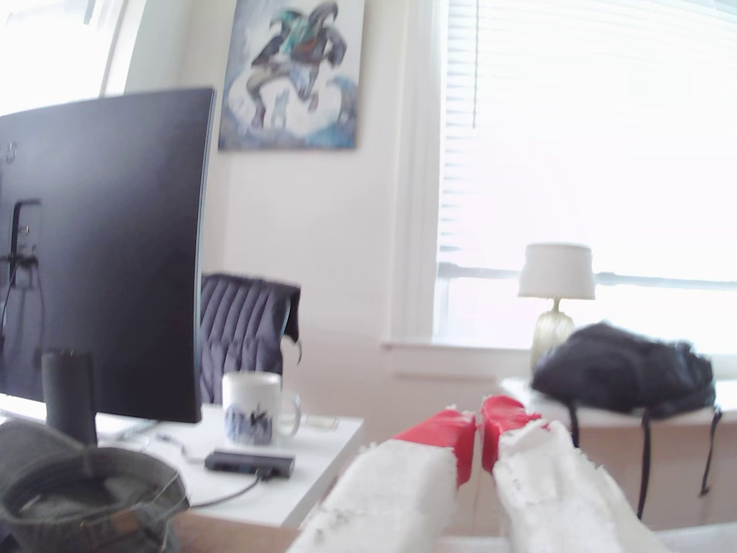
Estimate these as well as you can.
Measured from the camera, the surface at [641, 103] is 1.6m away.
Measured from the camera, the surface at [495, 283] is 1.6m away.
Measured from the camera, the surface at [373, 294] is 1.6m away.
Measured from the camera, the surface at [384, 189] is 1.6m away.
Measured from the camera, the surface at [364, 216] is 1.6m away.
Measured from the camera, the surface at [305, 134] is 1.6m away.
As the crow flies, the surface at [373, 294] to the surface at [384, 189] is 0.3m.
